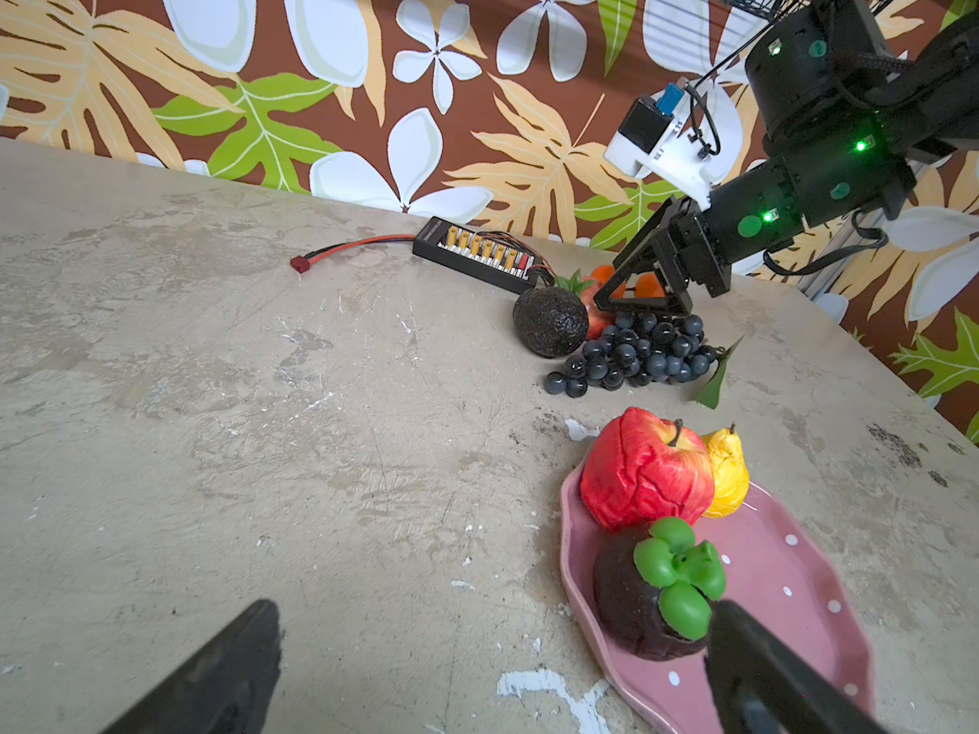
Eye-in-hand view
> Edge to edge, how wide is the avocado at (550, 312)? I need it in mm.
Somewhere near 64 millimeters.
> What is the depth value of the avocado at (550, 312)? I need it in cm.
Approximately 36.7 centimeters.
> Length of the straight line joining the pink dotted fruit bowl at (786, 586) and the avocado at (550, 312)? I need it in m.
About 0.246 meters, straight-line.
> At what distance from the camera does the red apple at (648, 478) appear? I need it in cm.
Around 23.7 centimeters.
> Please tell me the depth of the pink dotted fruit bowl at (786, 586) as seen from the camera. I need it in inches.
11.3 inches.
